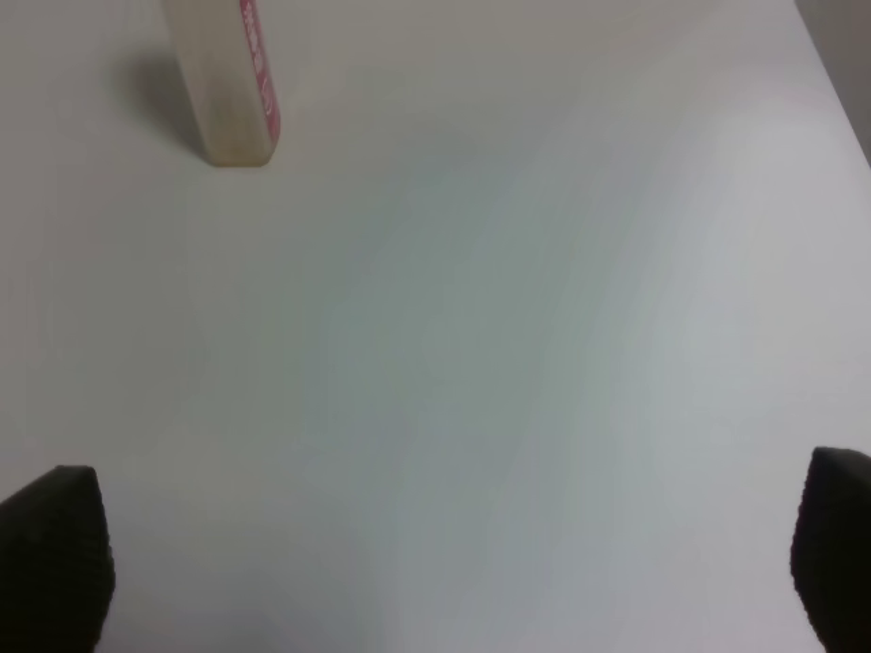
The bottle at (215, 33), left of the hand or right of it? Going by the photo, left.
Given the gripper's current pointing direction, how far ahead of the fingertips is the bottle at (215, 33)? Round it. About 35 cm, forward only.
